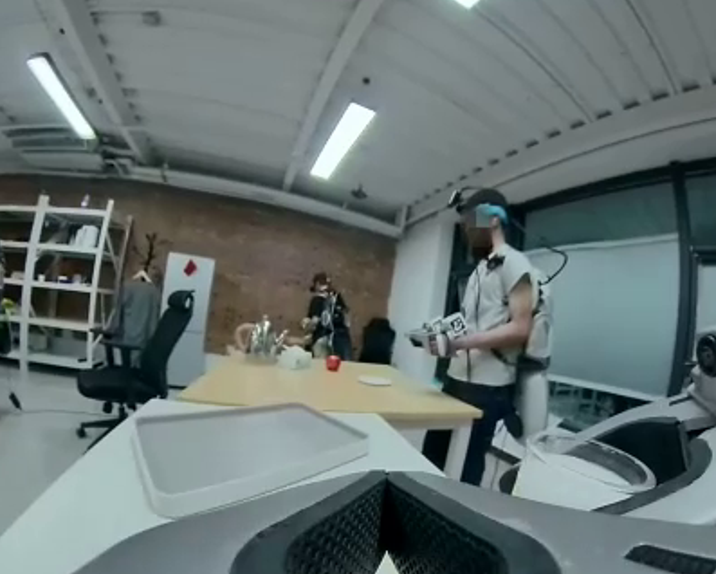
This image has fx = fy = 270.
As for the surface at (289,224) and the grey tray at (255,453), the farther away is the surface at (289,224).
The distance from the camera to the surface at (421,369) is 3.32 m.
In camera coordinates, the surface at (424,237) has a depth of 3.78 m.
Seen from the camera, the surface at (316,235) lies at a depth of 4.05 m.
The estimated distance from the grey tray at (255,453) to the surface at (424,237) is 3.70 m.
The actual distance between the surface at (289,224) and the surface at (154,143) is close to 2.08 m.
